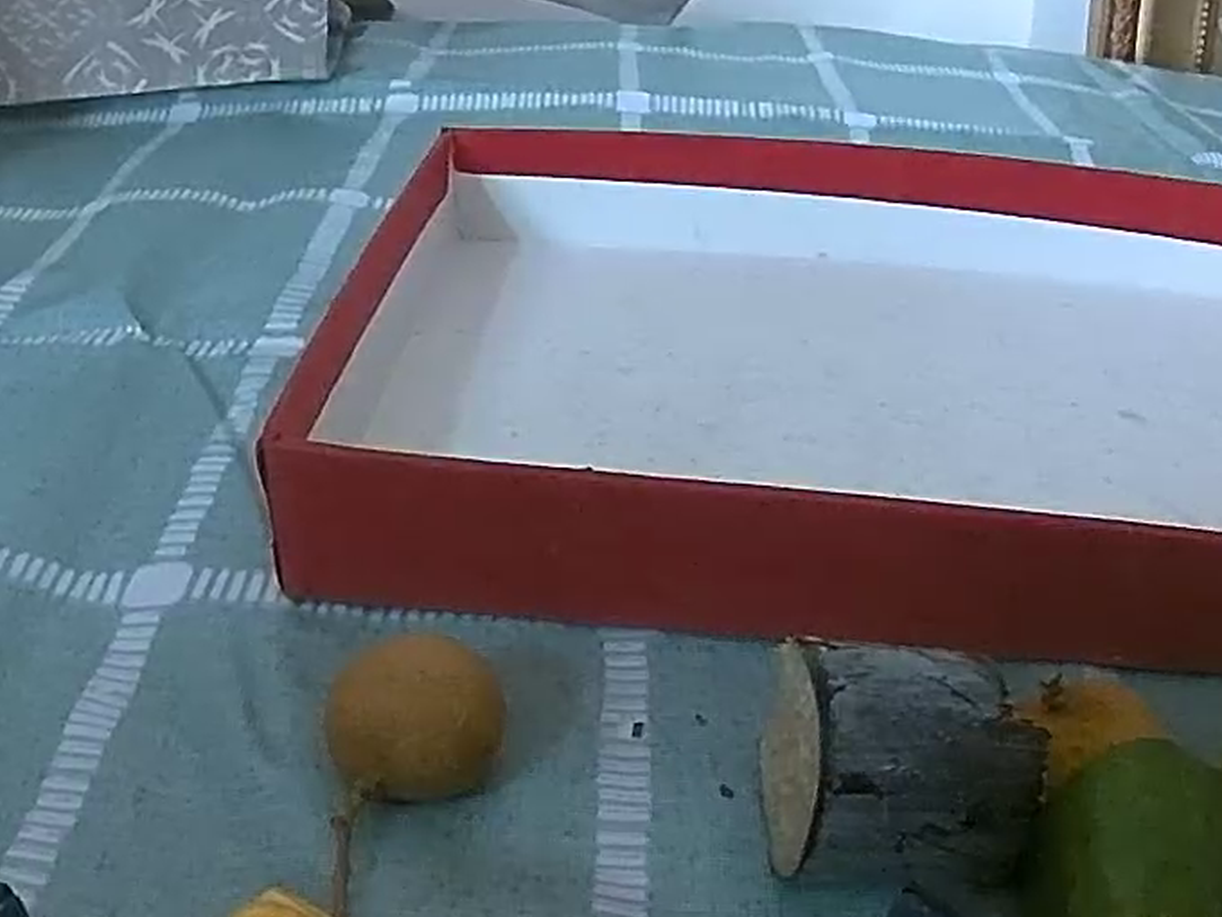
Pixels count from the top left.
- How wide does the small brown fruit at (408, 711) measure? In centimeters, please. Answer in JSON.
- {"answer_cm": 2.7}
- Estimate how far from the lens the small brown fruit at (408, 711) is. In centimeters, please. Answer in JSON.
- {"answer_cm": 20.1}
